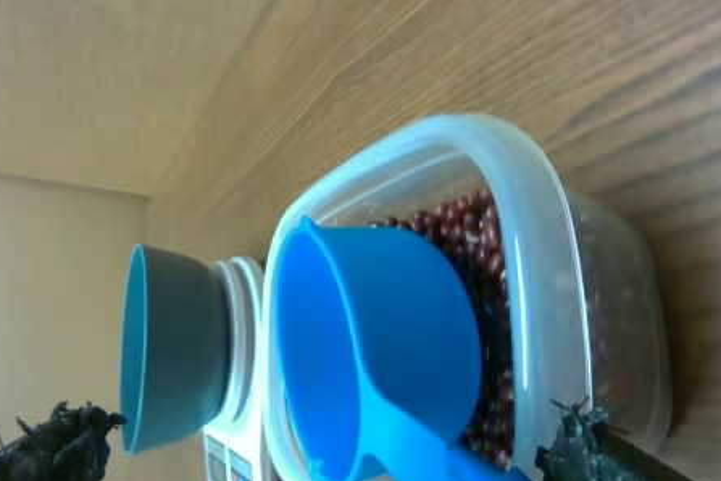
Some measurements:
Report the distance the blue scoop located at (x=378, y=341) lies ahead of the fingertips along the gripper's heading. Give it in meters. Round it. 0.05 meters.
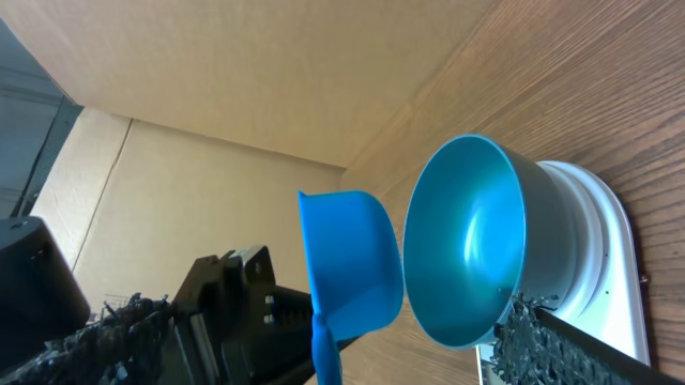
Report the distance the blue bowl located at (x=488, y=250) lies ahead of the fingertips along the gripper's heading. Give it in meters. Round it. 0.20 meters.
